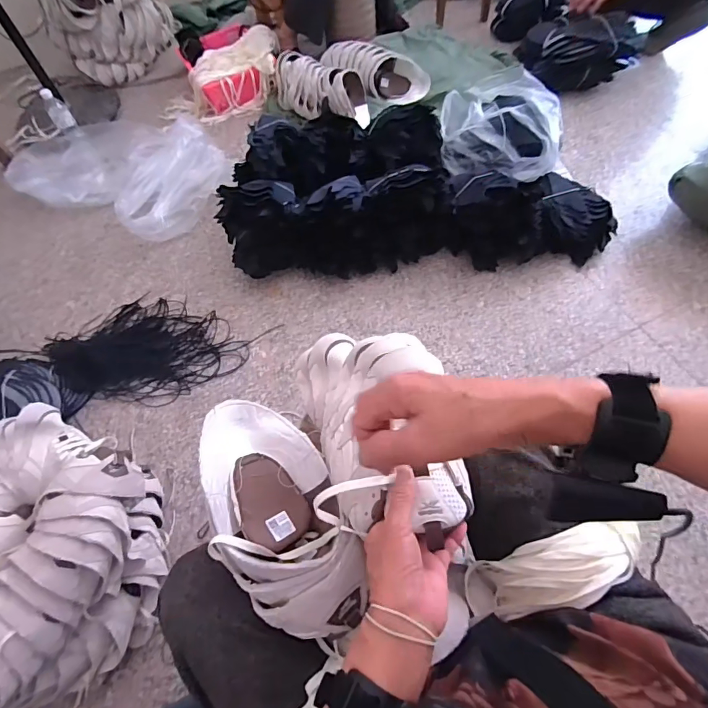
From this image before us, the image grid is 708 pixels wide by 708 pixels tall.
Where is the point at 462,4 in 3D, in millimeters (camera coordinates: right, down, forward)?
(482, -1553, 1892)

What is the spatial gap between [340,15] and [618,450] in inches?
76.00

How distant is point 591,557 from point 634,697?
0.12 m

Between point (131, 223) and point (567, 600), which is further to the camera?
point (131, 223)

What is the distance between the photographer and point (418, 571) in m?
0.34

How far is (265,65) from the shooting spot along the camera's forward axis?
1.57 m

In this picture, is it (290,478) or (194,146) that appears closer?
(290,478)

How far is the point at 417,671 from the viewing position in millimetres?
302

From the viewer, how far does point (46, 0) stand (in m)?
1.47

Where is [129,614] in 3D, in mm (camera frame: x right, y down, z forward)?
(-400, 463, 759)

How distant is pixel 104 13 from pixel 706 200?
2.07 m

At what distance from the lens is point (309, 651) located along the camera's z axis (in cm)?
42.5

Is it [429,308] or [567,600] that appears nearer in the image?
[567,600]

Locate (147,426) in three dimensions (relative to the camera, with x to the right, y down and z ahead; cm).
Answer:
(-49.4, 17.4, 102.1)

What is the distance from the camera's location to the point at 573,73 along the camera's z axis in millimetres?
1494

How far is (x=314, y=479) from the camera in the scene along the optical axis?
0.50 meters

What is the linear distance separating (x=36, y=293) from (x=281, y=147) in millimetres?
827

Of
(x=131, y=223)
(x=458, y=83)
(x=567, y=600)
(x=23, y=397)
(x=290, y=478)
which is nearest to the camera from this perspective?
(x=567, y=600)

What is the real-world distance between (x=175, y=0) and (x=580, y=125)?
175.2cm

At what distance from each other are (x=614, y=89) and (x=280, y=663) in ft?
6.51

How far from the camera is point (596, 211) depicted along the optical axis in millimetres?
1129

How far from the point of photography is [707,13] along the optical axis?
1.57m

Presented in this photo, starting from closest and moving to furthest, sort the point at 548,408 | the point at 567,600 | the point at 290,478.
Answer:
1. the point at 548,408
2. the point at 567,600
3. the point at 290,478
